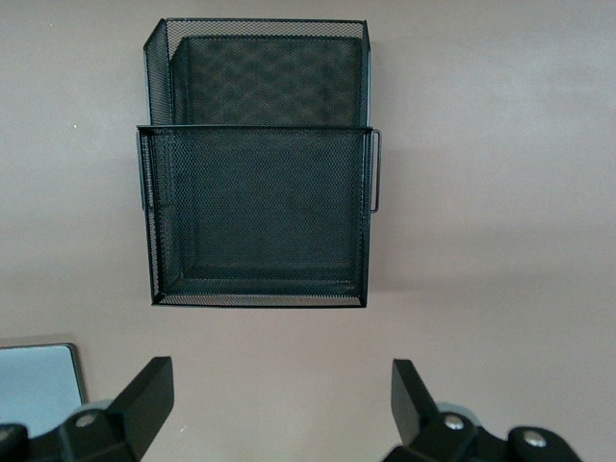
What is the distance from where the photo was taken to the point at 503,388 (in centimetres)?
61.1

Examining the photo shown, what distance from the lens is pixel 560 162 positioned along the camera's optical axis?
540 millimetres

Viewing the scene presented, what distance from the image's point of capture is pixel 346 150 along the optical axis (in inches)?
20.39

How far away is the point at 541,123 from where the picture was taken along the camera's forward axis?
1.737 feet

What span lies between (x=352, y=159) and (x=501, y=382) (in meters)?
0.44

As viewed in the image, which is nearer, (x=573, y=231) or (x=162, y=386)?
(x=162, y=386)

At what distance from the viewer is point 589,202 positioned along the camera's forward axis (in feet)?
1.81

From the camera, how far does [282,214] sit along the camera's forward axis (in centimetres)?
54.1

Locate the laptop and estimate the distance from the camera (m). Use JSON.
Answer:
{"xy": [37, 374], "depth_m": 0.611}

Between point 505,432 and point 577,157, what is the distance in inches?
18.19

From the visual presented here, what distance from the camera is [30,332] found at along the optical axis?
600mm

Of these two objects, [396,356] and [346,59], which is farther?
[396,356]

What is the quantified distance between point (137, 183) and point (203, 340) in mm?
266

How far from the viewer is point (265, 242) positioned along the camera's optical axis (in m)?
0.55

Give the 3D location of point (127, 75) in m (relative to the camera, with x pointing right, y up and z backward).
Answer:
(-0.259, 0.222, -0.522)

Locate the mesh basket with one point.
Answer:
(256,164)

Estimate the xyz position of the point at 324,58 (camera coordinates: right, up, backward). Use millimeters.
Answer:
(20, 241, -513)

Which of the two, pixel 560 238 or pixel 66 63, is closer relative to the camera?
pixel 66 63

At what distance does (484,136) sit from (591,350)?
394 mm
